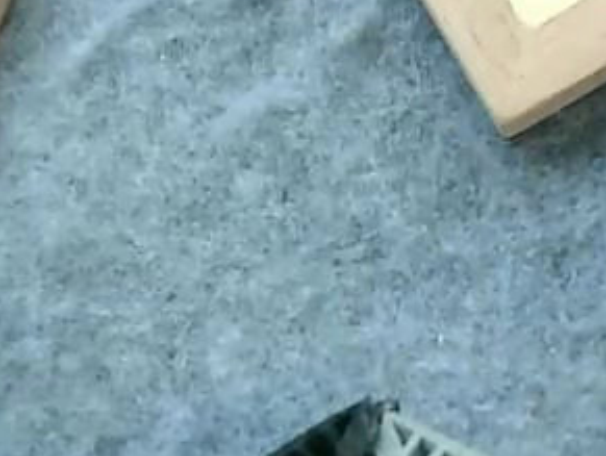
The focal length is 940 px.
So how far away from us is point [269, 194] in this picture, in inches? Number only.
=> 5.6
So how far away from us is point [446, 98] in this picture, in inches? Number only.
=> 5.4
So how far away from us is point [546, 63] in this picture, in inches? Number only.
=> 4.9
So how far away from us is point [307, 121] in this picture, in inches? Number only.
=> 5.6
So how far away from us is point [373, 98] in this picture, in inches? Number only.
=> 5.5
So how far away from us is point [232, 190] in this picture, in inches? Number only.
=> 5.7
